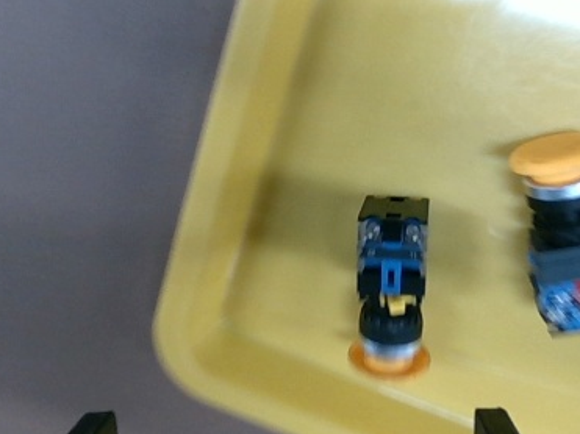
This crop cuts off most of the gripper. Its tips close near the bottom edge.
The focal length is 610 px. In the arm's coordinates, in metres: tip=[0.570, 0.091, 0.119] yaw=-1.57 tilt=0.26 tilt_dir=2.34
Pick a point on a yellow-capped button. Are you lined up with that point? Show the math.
Yellow-capped button: at (560, 158)
Where the gripper would land: (352, 272)
Offset right in the picture ≈ 0.082 m
Offset up in the picture ≈ 0.050 m
Picture right, in the arm's axes = (cos(yaw), sin(yaw)) = (cos(-1.57), sin(-1.57)) = (0.001, -1.000)
Picture up, in the arm's axes = (-sin(yaw), cos(yaw)) = (1.000, 0.001)
Move = offset right × picture right + offset up × picture up = 0.082 × (0.001, -1.000) + 0.050 × (1.000, 0.001) = (0.050, -0.082) m
Target = tip + move = (0.570, 0.091) + (0.050, -0.082) = (0.620, 0.009) m
Distance to move = √(0.050² + (-0.082)²) = 0.096 m
Lined up (within 0.02 m)? 0.096 ≥ 0.02, so no
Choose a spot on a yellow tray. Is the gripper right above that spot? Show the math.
Yellow tray: at (452, 0)
Where the gripper would land: (352, 272)
Offset right in the picture ≈ 0.037 m
Offset up in the picture ≈ 0.111 m
Picture right, in the arm's axes = (cos(yaw), sin(yaw)) = (cos(-1.57), sin(-1.57)) = (0.001, -1.000)
Picture up, in the arm's axes = (-sin(yaw), cos(yaw)) = (1.000, 0.001)
Move = offset right × picture right + offset up × picture up = 0.037 × (0.001, -1.000) + 0.111 × (1.000, 0.001) = (0.111, -0.037) m
Target = tip + move = (0.570, 0.091) + (0.111, -0.037) = (0.681, 0.054) m
Distance to move = √(0.111² + (-0.037)²) = 0.117 m
Lined up (within 0.02 m)? 0.117 ≥ 0.02, so no
